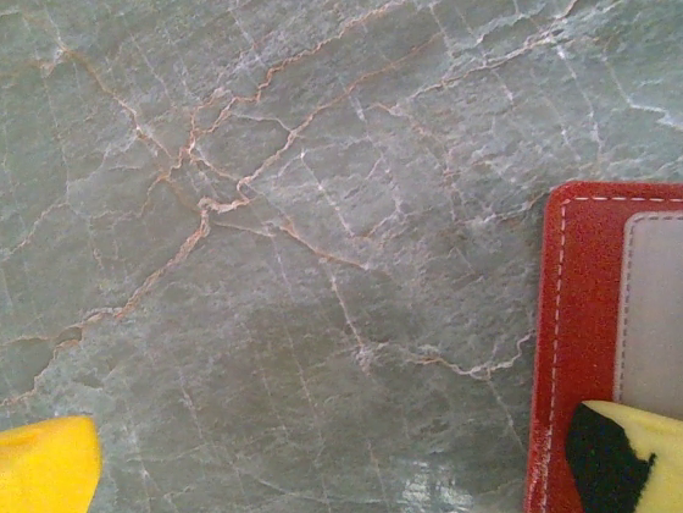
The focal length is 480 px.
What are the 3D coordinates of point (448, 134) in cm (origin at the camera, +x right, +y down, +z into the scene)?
(2.3, -2.6, 10.3)

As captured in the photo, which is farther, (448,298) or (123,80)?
(123,80)

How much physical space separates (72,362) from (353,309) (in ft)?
0.286

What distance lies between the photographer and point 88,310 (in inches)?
5.30

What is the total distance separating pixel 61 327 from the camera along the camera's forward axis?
138 millimetres

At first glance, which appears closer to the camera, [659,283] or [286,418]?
[659,283]

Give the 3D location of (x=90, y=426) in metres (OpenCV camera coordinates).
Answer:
(-0.049, 0.033, 0.092)

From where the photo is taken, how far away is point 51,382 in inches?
5.51

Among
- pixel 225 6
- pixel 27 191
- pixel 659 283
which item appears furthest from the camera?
pixel 27 191

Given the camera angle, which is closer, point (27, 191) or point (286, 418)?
point (286, 418)

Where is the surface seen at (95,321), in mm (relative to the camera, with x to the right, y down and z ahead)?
(-70, 19, 134)

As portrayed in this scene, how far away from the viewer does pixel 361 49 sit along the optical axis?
4.24 inches

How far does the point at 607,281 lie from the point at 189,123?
0.337 ft

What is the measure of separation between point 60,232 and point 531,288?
5.00 inches

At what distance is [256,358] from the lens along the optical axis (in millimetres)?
120

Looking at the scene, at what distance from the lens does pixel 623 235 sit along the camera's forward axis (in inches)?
3.73

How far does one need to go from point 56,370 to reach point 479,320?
12.1 cm

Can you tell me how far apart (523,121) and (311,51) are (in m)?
0.050

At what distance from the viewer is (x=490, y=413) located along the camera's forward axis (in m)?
0.104

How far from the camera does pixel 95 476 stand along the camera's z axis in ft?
0.306

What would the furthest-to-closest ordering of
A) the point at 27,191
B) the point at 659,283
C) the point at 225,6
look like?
the point at 27,191 > the point at 225,6 > the point at 659,283

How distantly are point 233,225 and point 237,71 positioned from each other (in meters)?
0.038

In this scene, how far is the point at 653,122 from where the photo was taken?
0.092 m
